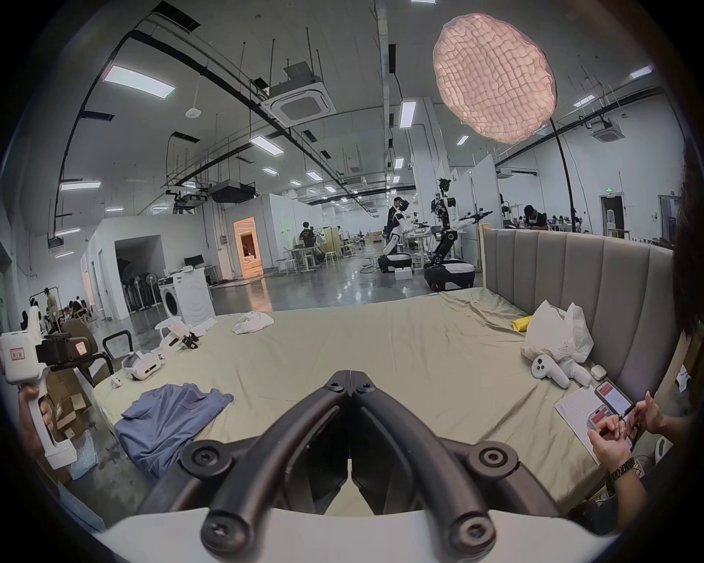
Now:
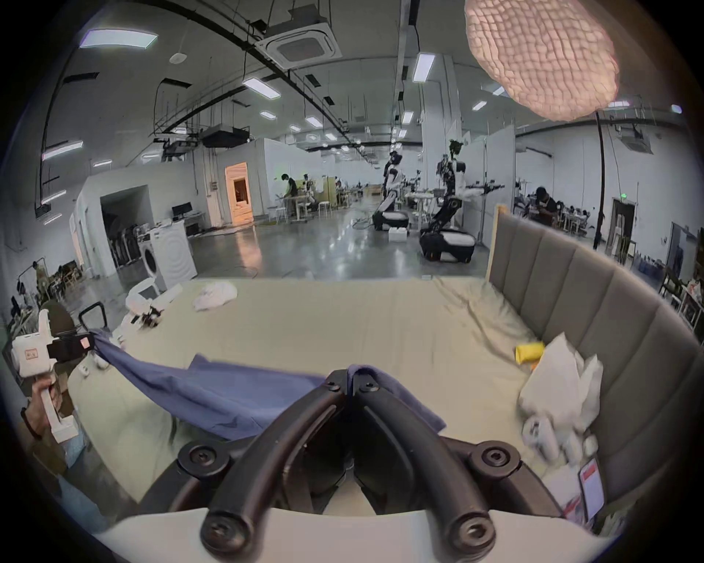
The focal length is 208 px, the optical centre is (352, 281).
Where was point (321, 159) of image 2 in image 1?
[322, 212]
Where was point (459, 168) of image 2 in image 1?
[450, 203]
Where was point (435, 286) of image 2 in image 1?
[441, 297]
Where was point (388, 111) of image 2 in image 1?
[380, 159]
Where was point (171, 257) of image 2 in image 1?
[192, 302]
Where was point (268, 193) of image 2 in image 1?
[276, 246]
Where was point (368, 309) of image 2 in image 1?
[390, 318]
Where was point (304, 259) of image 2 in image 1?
[316, 304]
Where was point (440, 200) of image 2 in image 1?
[438, 235]
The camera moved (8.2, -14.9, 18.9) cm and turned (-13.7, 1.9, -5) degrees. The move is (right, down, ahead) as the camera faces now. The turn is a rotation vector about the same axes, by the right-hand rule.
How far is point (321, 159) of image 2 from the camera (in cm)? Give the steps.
Match in image 1: (322, 212)
Lens distortion: too large to triangulate
Depth by eye ≈ 633.9 cm
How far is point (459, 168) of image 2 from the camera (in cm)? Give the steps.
Match in image 1: (450, 203)
Lens distortion: too large to triangulate
Depth by eye ≈ 189.7 cm
